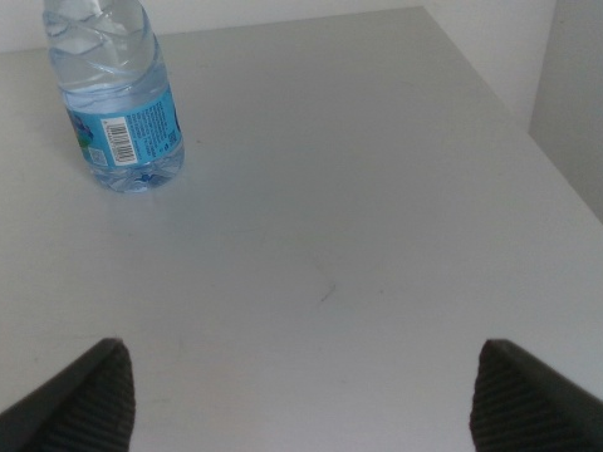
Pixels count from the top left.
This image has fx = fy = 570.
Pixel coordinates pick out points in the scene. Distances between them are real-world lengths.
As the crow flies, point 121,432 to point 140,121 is 0.267 meters.
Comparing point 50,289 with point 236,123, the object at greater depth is point 236,123.
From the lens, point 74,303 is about 0.298 meters away.
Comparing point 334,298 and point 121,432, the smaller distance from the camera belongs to point 121,432.
